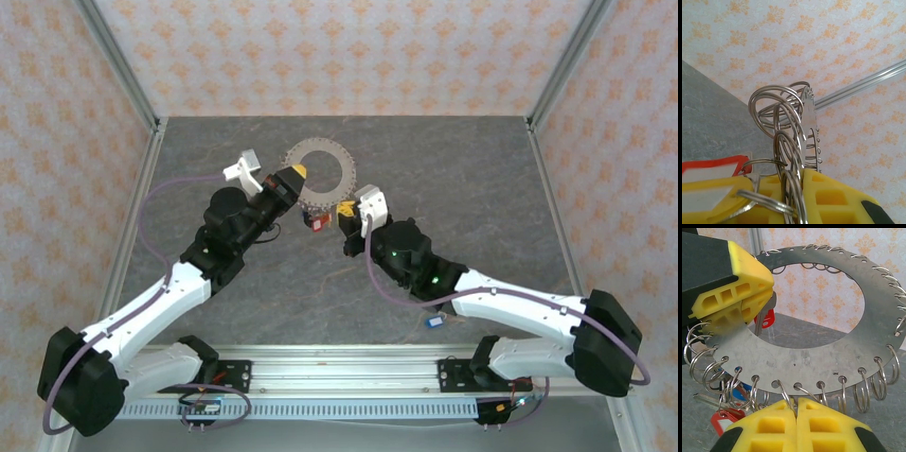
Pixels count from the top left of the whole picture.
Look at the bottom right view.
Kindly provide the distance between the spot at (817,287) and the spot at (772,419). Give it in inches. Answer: Around 25.3 in.
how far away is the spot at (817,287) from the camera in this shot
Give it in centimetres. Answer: Roughly 66.6 cm.
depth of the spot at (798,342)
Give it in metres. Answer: About 0.626 m.
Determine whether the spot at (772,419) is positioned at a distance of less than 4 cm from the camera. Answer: No
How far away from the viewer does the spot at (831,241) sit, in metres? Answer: Its depth is about 0.562 m.
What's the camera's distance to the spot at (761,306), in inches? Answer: That's 5.8 in.
